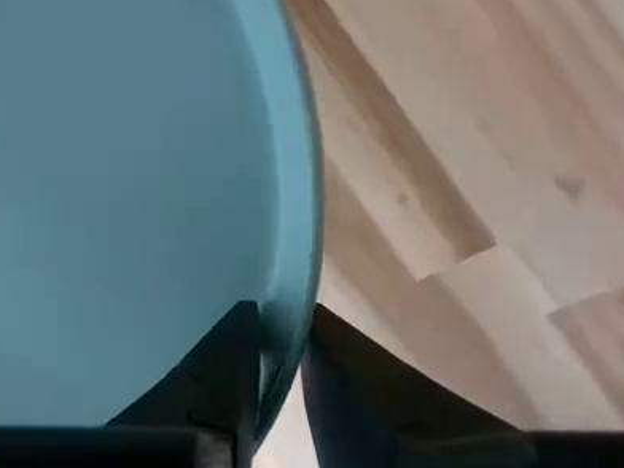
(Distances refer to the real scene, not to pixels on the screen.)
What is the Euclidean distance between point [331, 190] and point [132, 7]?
The distance is about 0.185 meters.
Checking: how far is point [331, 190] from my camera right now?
I'd estimate 0.274 meters.
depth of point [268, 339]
The depth is 0.090 meters.
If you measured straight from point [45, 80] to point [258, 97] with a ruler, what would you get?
That's roughly 0.055 meters.
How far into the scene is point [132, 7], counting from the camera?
Estimated at 0.096 meters.
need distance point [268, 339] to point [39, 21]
It comes to 0.083 meters.
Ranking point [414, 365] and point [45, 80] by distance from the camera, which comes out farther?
It's point [414, 365].
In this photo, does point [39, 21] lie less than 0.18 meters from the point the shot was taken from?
Yes
